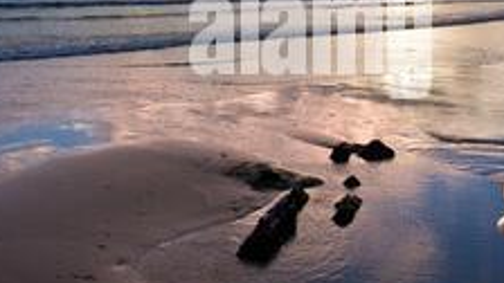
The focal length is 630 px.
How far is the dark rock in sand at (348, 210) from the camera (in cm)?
525.6
